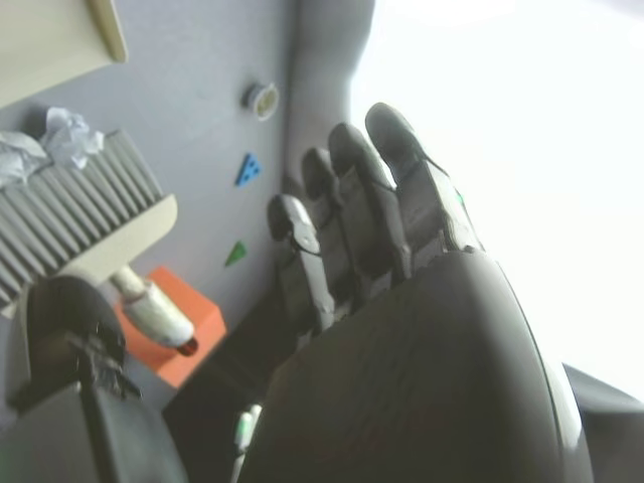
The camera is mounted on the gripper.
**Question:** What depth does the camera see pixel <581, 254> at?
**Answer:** 46.9cm

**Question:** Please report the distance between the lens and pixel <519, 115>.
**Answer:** 36.2cm

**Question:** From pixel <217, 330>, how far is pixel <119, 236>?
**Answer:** 22.0cm

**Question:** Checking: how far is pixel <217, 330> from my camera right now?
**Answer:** 47.5cm

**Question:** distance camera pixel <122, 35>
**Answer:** 22.2cm

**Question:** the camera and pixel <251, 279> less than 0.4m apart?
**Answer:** nope

